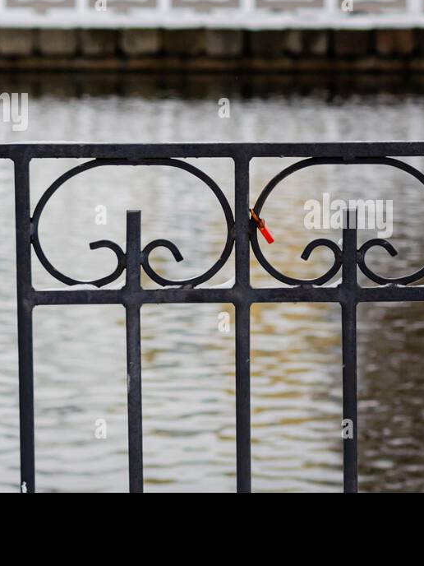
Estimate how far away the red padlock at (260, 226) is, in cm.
751.2
